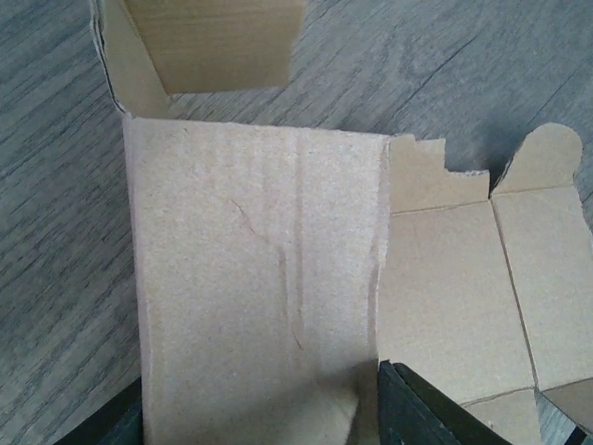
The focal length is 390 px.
(1) I need to know whether the plain brown cardboard paper box at (259, 318) is less than 4.7 cm from the hand's fingertips. (Y/N)
Solution: Y
